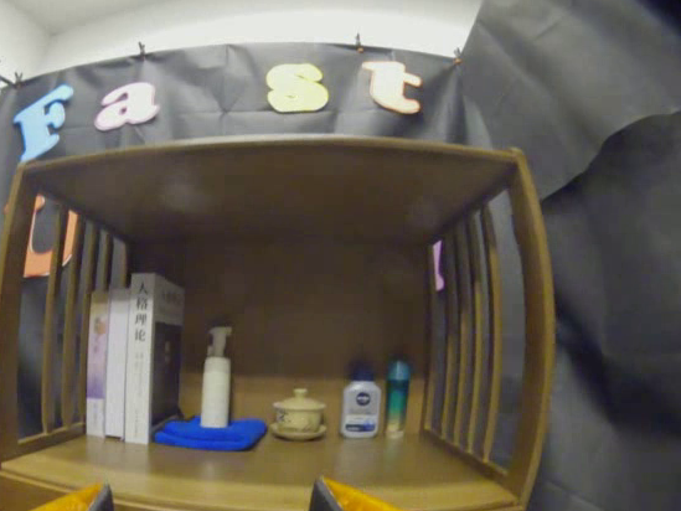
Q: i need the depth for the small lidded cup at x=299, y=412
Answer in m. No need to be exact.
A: 0.53 meters.
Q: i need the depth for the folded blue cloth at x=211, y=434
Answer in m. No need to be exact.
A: 0.46 meters.
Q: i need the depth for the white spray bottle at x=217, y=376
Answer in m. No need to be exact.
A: 0.56 meters.
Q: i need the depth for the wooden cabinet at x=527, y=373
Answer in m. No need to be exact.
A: 0.34 meters.
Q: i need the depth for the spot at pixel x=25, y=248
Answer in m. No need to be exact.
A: 0.34 meters.
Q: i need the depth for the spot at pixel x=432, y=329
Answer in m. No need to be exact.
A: 0.64 meters.
